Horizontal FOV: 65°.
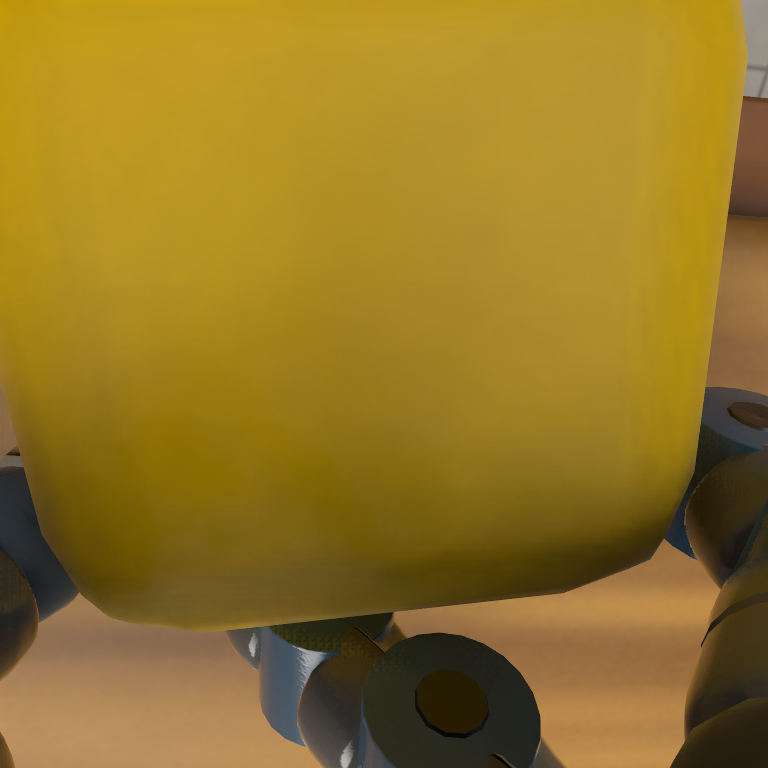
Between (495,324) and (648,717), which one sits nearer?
(495,324)

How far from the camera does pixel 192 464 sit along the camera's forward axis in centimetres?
6.3

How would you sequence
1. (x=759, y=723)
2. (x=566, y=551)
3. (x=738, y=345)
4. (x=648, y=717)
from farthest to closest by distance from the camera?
(x=648, y=717) > (x=738, y=345) > (x=566, y=551) > (x=759, y=723)

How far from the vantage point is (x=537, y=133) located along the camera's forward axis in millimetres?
56

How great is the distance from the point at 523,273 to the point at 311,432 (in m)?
0.027

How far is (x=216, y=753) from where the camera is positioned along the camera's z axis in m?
0.145

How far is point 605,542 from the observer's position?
7.3cm

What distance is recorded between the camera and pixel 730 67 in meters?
0.060

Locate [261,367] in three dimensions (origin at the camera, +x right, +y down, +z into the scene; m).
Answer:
(-0.012, -0.002, 0.061)

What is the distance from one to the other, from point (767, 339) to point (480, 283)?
0.323ft

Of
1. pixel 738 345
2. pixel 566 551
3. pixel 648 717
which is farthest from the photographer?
pixel 648 717

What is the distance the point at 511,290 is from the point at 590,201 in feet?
0.037

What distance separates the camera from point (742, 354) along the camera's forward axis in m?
0.128

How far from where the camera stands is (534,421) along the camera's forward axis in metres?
0.066

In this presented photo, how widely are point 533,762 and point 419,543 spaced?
0.031 m

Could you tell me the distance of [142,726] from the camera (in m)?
0.141

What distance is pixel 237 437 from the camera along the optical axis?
0.063m

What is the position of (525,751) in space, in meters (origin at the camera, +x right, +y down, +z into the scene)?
(0.017, 0.044, 0.073)

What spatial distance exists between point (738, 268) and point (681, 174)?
7.5 centimetres

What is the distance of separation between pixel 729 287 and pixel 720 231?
0.207 feet

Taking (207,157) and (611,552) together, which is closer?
(207,157)

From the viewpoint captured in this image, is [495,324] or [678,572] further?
[678,572]

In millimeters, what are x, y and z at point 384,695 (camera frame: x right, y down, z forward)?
(0, 40, 78)
